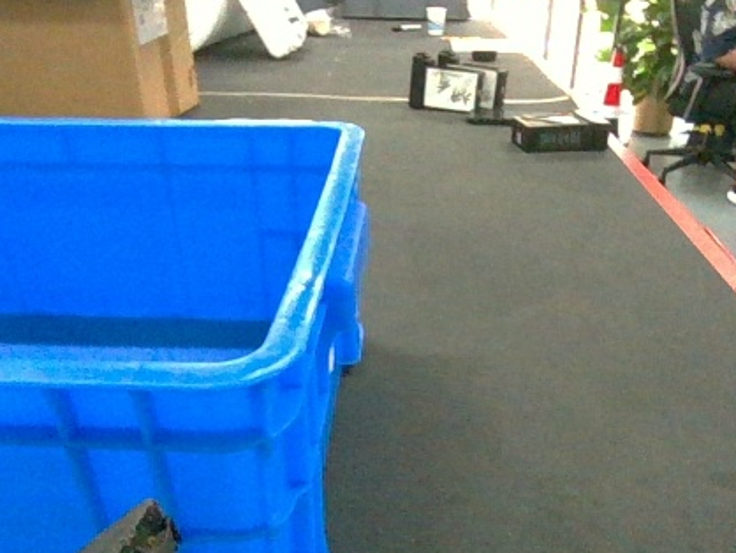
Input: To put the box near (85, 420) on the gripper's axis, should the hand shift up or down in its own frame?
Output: Down
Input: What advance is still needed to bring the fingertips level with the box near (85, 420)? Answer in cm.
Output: 11.5 centimetres
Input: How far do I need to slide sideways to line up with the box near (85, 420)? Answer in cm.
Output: Left 11.4 centimetres
